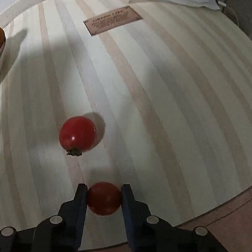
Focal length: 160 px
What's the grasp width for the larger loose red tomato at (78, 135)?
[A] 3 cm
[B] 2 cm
[A]

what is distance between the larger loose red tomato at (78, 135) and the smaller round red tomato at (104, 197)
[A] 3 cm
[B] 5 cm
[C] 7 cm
[B]

